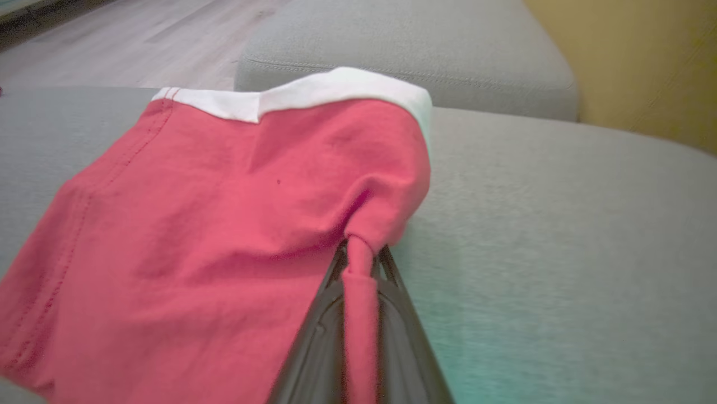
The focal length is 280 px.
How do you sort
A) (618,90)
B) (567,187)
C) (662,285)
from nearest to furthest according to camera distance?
(662,285) → (567,187) → (618,90)

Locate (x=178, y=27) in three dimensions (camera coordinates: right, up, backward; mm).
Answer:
(-970, 1060, -1439)

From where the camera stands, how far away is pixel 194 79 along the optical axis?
106.7cm

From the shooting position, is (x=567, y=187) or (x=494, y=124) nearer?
(x=567, y=187)

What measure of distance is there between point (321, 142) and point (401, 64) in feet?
1.182

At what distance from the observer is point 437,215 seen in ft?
0.555

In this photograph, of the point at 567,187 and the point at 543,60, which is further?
the point at 543,60

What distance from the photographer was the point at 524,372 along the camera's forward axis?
118mm

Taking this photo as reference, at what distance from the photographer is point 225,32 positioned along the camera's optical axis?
138.2 centimetres

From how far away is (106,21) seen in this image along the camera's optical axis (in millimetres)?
1523

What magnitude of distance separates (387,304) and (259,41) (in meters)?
0.513

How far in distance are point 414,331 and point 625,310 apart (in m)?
0.145

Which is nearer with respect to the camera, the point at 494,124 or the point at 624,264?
the point at 624,264

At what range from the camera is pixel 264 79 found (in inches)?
16.85

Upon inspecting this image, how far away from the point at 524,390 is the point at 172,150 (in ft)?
0.632

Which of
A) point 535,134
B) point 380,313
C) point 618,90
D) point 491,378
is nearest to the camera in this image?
point 380,313

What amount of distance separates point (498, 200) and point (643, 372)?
0.112 m

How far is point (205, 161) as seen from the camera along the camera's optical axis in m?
0.132

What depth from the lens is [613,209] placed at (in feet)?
0.608

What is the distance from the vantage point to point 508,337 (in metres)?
0.126

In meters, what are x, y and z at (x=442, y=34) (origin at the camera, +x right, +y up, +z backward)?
(0.131, 0.297, -0.426)

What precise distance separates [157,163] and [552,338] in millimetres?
202

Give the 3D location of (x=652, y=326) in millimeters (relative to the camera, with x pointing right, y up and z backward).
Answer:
(150, -52, -133)
